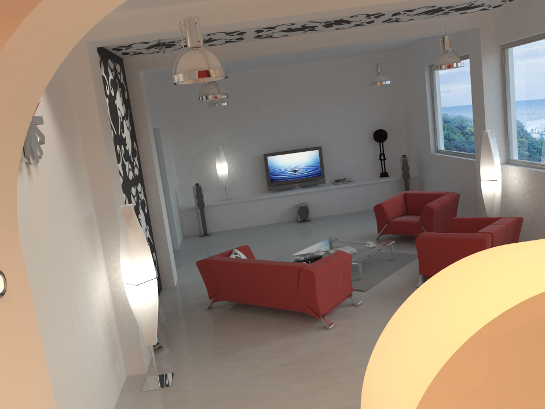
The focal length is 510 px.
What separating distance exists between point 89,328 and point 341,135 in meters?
8.89

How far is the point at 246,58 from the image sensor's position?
7.67 m

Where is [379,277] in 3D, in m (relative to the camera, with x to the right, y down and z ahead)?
(1.49, 1.02, 7.22)

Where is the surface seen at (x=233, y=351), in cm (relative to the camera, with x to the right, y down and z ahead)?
(-41, 157, 547)

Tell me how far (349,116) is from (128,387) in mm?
8705

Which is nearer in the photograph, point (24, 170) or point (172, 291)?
point (24, 170)

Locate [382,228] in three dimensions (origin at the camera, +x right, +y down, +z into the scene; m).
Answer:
(1.92, 0.42, 8.98)

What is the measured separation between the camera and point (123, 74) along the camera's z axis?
7252 mm

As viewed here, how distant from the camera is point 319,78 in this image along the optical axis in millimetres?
11897

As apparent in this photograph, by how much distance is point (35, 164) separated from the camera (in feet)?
11.8

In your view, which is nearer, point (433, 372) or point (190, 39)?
point (433, 372)

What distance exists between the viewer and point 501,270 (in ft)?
6.50

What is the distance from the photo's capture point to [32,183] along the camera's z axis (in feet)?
11.5

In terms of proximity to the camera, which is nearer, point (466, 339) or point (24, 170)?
point (466, 339)

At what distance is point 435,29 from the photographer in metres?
7.69

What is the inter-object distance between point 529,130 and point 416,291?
6.21 meters

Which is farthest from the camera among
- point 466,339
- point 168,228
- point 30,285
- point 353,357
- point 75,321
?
point 168,228

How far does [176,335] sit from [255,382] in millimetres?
1642

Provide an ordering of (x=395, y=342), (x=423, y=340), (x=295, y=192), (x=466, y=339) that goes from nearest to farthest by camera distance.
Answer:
(x=466, y=339), (x=423, y=340), (x=395, y=342), (x=295, y=192)

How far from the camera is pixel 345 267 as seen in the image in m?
6.20

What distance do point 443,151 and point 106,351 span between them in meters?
8.04

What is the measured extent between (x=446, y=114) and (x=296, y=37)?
4.08 metres

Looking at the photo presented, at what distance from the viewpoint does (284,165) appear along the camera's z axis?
1192cm
